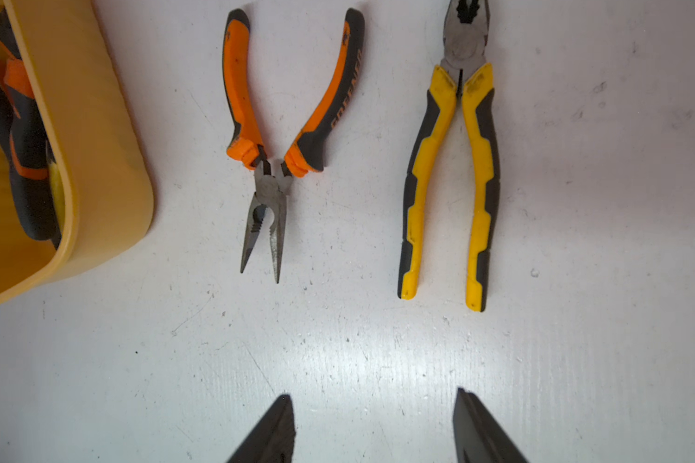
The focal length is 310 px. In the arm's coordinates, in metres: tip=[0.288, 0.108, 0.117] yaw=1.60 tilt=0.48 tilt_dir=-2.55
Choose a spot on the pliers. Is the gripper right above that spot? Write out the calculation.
Pliers: pixel (302, 159)
Spot straight below the gripper: (430, 307)
Gap right in the image ≈ -0.077 m
Gap up in the image ≈ 0.086 m
Image right, in the arm's axes = (cos(yaw), sin(yaw)) = (cos(1.60), sin(1.60)) = (-0.029, 1.000)
Image up, in the arm's axes = (-sin(yaw), cos(yaw)) = (-1.000, -0.029)
Move = gap right * image right + gap up * image up = -0.077 * (-0.029, 1.000) + 0.086 * (-1.000, -0.029) = (-0.084, -0.079) m
Goal = tip + move = (0.288, 0.108) + (-0.084, -0.079) = (0.204, 0.029) m
Length of the move = sqrt((-0.084)^2 + (-0.079)^2) = 0.115 m
Lined up (within 0.02 m)? 0.115 >= 0.02, so no
